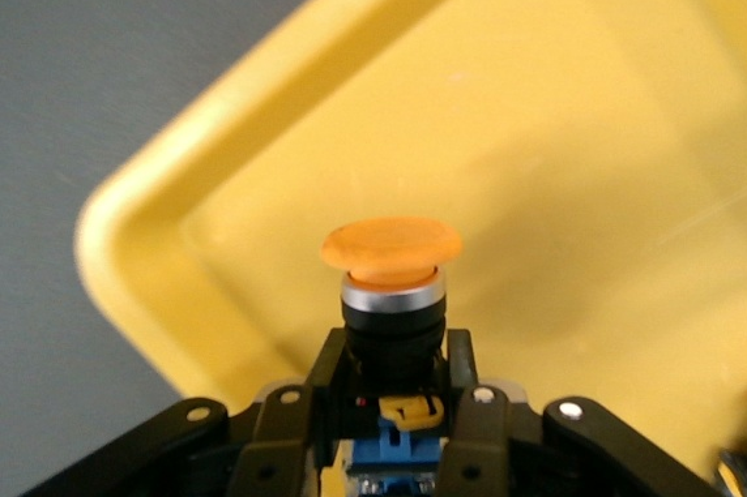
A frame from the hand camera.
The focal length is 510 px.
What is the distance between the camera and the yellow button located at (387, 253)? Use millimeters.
135 mm

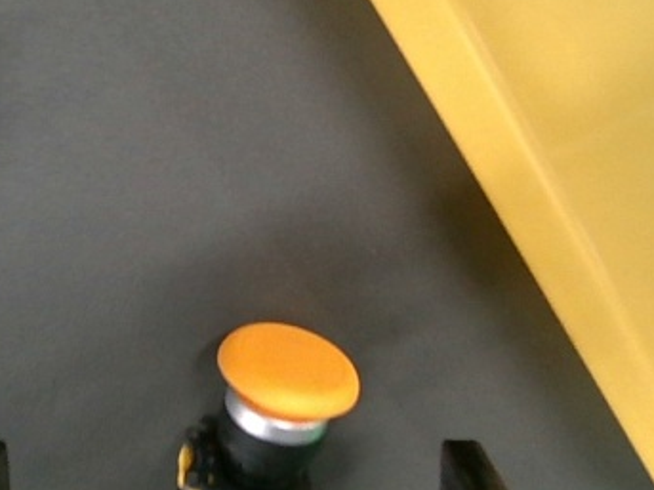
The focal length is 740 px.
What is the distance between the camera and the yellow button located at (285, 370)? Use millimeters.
192 mm

